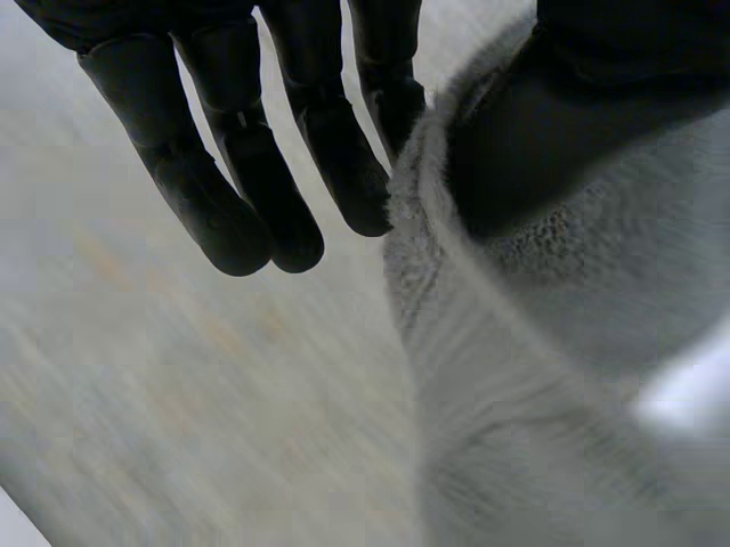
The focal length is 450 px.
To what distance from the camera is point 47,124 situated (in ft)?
1.745

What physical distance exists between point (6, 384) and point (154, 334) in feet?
0.528

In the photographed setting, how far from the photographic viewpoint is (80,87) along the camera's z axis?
54.4 centimetres

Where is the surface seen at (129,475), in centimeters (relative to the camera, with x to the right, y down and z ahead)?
(-25.9, 21.7, 48.5)

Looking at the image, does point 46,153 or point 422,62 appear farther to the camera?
point 422,62

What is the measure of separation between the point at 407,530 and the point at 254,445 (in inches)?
7.91

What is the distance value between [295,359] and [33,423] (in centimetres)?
28.9

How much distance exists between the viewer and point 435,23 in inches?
24.79

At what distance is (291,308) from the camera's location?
1.762ft

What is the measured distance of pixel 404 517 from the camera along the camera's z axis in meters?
0.512

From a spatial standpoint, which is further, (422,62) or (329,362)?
(422,62)

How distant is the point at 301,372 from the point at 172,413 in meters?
0.150

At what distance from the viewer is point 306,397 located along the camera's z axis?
1.712ft

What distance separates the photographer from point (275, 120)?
0.575m

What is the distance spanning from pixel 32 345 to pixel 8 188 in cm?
18.7

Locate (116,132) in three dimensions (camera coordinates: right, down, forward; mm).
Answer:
(-304, -177, 542)

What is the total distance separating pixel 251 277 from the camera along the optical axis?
537mm

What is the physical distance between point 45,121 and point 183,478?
17.74 inches

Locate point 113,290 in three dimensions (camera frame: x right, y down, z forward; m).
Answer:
(-0.292, 0.015, 0.514)

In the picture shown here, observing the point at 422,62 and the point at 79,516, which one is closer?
the point at 79,516

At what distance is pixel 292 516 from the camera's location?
498mm
